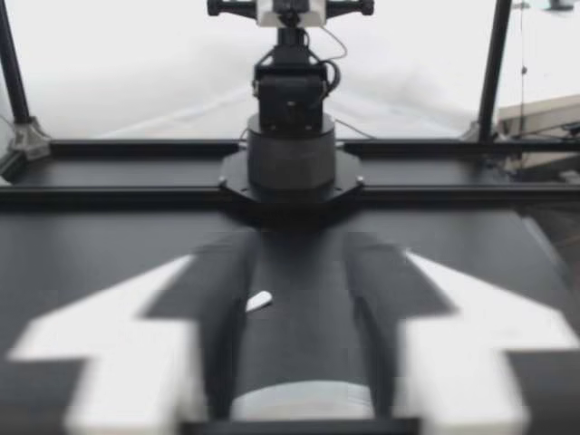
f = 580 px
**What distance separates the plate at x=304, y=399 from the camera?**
It's roughly 472 millimeters from the lens.

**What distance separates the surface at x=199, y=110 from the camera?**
It's roughly 1011 millimeters from the lens.

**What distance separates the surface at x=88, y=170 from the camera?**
It's roughly 871 millimeters from the lens.

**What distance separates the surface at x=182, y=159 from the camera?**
It's roughly 909 millimeters from the lens.

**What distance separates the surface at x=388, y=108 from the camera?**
It's roughly 1028 millimeters from the lens.

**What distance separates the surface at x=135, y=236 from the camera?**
It's roughly 708 millimeters from the lens.

